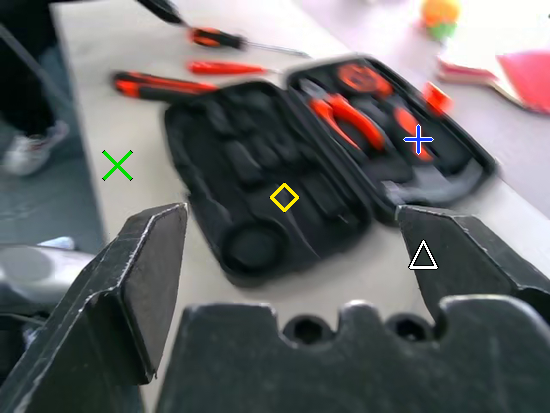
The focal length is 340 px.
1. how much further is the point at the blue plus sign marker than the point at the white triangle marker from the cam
Around 25.7 centimeters.
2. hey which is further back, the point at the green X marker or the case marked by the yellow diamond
The point at the green X marker.
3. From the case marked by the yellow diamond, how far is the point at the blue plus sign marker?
Around 15.6 centimeters.
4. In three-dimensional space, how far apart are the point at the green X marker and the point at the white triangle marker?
Around 34.2 centimeters.
